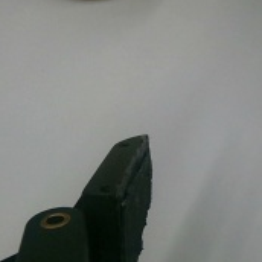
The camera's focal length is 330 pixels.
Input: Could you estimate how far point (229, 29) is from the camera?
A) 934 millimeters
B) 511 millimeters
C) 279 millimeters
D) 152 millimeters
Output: C)
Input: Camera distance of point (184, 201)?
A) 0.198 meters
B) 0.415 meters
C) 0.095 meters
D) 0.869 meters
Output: A)
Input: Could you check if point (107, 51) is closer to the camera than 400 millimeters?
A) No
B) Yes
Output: B)
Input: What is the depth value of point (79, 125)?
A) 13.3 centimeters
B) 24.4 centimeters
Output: B)
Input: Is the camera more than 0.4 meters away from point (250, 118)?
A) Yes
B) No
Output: B)
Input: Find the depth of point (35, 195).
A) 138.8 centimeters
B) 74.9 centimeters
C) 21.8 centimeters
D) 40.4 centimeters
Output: C)
